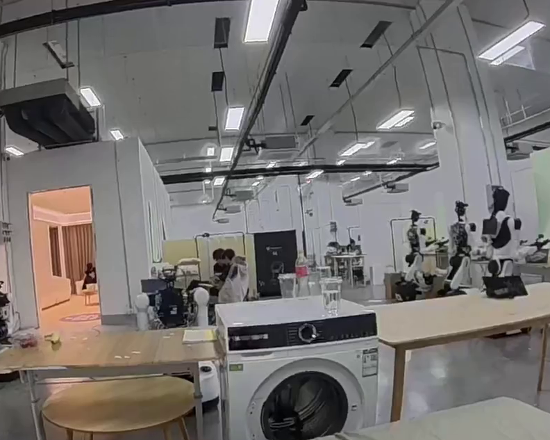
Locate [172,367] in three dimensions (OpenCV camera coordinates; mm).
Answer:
(-367, 549, 1366)

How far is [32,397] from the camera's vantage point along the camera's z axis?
141.6cm

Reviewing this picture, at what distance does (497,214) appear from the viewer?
414.4 cm

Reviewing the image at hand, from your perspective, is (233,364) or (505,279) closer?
(233,364)

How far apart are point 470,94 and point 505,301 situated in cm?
574.9

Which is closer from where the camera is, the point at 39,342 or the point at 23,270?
the point at 39,342

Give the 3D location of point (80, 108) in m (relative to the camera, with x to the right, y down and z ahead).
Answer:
(-2.874, -1.822, 5.469)

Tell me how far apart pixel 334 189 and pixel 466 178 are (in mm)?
3049

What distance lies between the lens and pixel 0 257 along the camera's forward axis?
16.884 ft

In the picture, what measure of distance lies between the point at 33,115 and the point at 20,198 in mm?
1777

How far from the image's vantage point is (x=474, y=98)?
655.9cm

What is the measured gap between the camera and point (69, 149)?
5.987 meters

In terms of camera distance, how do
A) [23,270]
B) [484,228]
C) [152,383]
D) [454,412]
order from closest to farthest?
[454,412] → [152,383] → [484,228] → [23,270]

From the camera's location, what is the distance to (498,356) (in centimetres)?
348.9

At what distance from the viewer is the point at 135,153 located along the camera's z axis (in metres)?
6.268

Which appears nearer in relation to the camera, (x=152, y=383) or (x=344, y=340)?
(x=344, y=340)

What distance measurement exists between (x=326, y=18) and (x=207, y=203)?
4.476m

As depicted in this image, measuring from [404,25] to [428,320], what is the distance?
7.361m

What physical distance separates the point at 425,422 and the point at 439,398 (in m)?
1.926

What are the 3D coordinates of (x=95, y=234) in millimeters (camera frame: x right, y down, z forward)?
(-2876, 198, 5926)

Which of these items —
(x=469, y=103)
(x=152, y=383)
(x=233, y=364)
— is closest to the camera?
(x=233, y=364)

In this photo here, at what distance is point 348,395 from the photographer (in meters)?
1.430

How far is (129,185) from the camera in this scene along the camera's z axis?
6.160 metres
